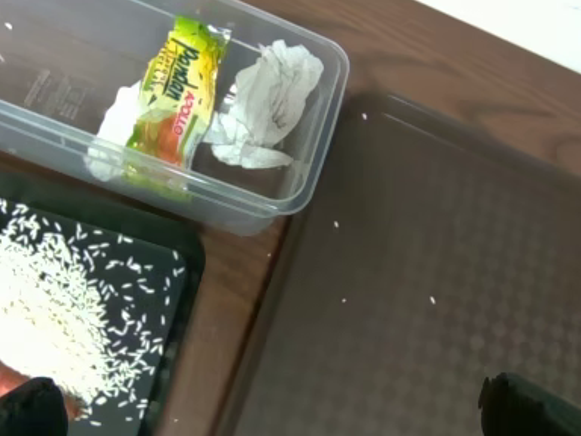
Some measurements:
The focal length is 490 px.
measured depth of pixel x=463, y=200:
17.3 inches.
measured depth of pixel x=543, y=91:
20.0 inches.
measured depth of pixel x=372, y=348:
14.9 inches.
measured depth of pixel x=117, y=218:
14.0 inches.
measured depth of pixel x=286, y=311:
14.6 inches.
